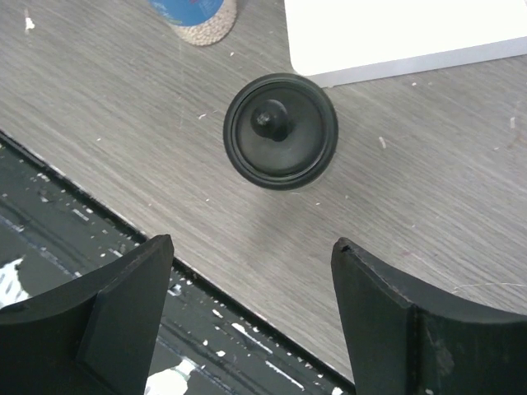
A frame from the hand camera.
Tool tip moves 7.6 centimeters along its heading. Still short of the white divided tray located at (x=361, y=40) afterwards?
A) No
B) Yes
B) Yes
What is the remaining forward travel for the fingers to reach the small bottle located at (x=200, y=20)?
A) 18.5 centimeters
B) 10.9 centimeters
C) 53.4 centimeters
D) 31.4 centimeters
A) 18.5 centimeters
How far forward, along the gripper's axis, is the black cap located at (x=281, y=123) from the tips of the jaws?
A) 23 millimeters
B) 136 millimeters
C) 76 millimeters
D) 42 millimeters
D) 42 millimeters
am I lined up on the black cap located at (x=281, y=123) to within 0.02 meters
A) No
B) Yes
A) No
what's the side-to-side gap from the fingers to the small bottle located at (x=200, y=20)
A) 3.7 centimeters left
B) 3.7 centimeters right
A) 3.7 centimeters left
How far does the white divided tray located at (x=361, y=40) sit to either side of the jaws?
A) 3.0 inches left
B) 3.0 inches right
B) 3.0 inches right
